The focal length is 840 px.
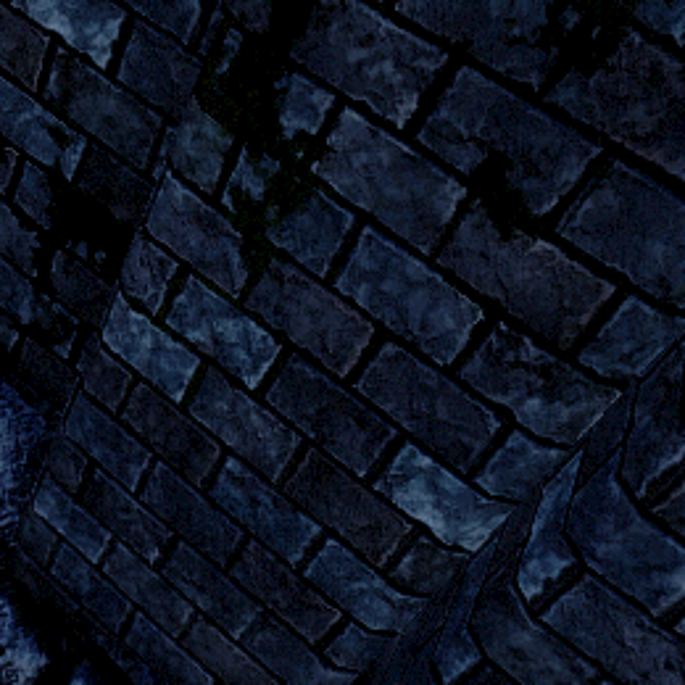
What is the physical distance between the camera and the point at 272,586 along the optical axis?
7.32ft

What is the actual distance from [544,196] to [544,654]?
1.01 metres

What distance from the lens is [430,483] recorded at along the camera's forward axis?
186 cm

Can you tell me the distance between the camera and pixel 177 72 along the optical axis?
1945mm

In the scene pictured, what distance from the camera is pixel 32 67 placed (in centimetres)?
212

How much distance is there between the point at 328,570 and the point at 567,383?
807 millimetres

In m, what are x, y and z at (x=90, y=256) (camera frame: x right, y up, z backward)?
(-0.73, 0.25, -2.37)

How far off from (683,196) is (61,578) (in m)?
2.09

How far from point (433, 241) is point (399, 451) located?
19.5 inches

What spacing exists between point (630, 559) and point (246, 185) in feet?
3.30

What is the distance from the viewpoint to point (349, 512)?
200 cm

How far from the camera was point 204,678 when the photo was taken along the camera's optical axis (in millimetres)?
2542

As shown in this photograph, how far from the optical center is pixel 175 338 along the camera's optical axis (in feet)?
6.46

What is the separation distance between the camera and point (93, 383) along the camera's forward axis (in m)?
2.17

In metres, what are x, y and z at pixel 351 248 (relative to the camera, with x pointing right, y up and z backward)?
(0.01, 0.19, -1.65)

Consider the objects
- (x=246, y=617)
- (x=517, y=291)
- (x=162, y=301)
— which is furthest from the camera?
(x=246, y=617)

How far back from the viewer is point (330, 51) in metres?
1.46

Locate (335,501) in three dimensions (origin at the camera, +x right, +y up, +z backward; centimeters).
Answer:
(-3, -33, -200)

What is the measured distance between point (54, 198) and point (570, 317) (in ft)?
4.88

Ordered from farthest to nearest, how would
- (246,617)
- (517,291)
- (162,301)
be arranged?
(246,617), (162,301), (517,291)

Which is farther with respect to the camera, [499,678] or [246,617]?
[246,617]

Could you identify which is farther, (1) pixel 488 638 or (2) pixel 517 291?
(1) pixel 488 638
